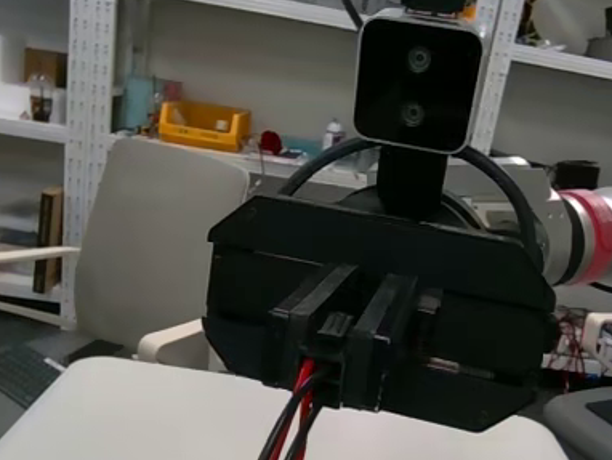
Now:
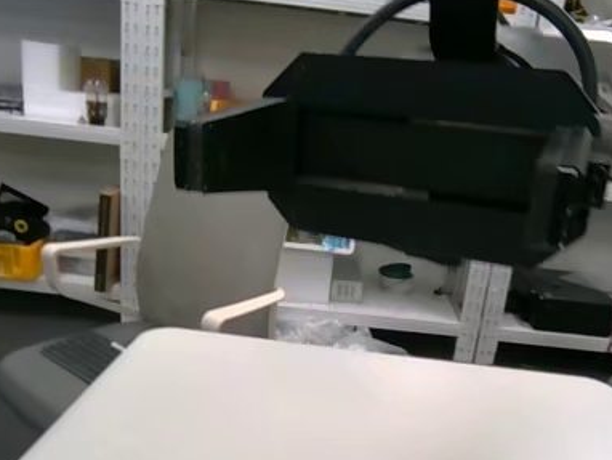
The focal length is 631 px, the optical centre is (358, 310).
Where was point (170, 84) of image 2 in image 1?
[120, 81]
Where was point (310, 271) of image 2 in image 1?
hidden
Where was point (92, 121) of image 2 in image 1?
[35, 116]
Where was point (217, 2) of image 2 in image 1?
[171, 1]
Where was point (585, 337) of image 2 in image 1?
hidden
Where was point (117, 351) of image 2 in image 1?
[48, 370]
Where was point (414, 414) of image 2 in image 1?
[348, 458]
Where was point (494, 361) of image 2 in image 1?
hidden
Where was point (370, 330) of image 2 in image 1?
hidden
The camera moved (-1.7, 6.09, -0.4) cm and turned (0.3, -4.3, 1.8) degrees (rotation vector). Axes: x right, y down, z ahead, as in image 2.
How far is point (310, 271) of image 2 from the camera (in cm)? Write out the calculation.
Match in image 1: hidden, so can't triangulate
Estimated depth ~ 270.0 cm
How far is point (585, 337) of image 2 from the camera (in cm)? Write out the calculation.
Match in image 1: hidden, so can't triangulate
Estimated depth ~ 277.2 cm
